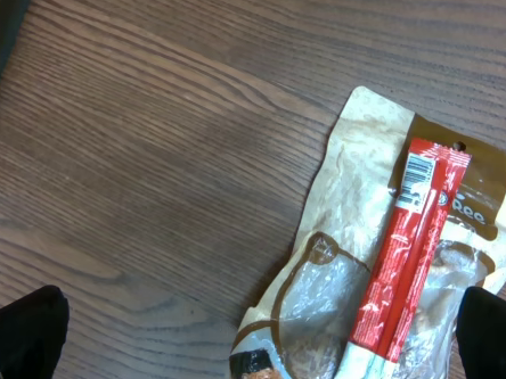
Only counting the approach direction, the red stick pack near column 437, row 164 is forward of the fingertip plane by 0.125 meters.
To center on the red stick pack near column 437, row 164, the arm must translate right.
